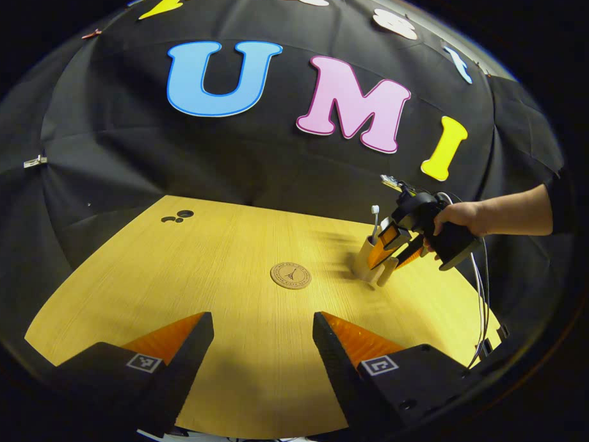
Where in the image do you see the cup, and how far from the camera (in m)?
[367, 259], 0.435 m

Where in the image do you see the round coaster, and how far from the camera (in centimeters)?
(290, 276), 41.7 centimeters

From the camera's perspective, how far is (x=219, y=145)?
54.6 cm

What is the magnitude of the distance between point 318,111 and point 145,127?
524 mm

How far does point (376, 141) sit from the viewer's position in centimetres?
59.2

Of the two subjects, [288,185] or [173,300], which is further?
[288,185]

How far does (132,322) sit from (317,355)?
298mm

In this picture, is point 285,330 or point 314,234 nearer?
point 285,330

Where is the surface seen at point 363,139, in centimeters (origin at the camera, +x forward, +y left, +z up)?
(58.7, -23.0, 29.3)

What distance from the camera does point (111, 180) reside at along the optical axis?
0.456 metres

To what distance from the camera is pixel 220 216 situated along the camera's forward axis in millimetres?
591

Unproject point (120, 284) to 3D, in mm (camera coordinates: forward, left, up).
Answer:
(259, 316, -133)

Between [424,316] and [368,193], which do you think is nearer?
[424,316]

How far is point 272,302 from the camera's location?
342 mm

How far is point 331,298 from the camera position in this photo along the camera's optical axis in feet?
1.249

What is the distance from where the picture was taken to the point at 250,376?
0.638 ft

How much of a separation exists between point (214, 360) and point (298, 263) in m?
0.306

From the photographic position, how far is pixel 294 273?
0.431 meters

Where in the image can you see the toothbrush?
(376, 212)

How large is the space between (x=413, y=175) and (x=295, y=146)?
0.465 m
